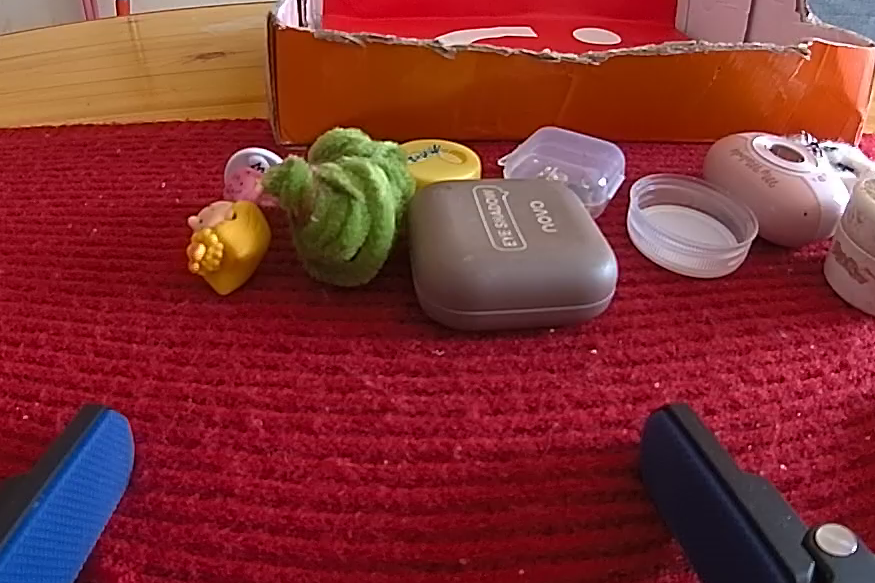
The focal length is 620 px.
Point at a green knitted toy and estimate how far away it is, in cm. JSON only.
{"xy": [350, 207], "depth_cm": 14.2}
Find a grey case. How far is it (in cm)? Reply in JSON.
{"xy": [510, 254], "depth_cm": 13.1}
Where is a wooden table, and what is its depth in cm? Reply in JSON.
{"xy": [65, 62], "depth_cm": 37.9}
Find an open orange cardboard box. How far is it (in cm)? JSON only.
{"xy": [565, 92], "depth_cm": 20.3}
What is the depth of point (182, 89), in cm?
31.3
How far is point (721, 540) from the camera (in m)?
0.071
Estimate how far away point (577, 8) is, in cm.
36.1
